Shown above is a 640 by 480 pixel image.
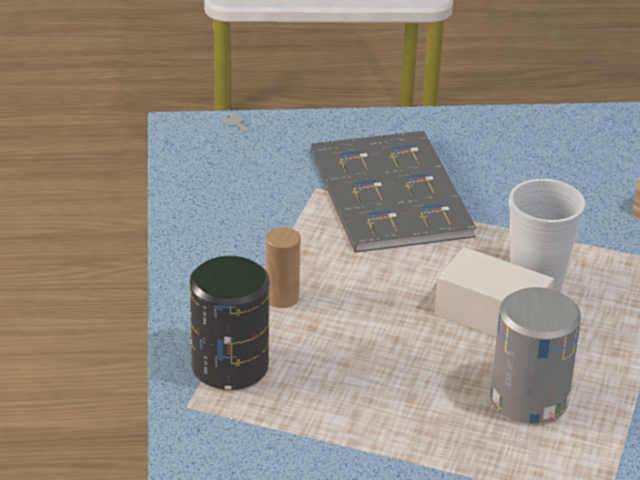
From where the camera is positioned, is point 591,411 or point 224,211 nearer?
point 591,411

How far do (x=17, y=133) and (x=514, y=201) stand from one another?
197.6 cm

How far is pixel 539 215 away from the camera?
1.77m

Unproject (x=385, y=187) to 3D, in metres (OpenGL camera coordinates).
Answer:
(0.072, 0.057, -1.897)

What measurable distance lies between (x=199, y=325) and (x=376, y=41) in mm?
2337

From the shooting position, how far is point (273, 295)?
5.688 feet

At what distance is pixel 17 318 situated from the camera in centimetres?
304.8

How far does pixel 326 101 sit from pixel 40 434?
1142 mm

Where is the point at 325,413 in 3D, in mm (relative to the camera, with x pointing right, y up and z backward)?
(5, -162, -1617)

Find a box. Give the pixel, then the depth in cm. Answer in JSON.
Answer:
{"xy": [481, 289], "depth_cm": 169.7}

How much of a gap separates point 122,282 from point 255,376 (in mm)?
1533

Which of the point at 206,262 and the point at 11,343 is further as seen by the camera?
the point at 11,343

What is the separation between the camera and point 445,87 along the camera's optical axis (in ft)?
12.19

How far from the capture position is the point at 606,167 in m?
1.96

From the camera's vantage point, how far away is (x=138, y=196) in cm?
335.9

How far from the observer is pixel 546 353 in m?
1.56

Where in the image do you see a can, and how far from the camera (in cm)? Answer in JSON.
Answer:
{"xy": [229, 322], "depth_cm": 158.5}

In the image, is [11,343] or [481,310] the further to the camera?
[11,343]

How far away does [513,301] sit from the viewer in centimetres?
158.2
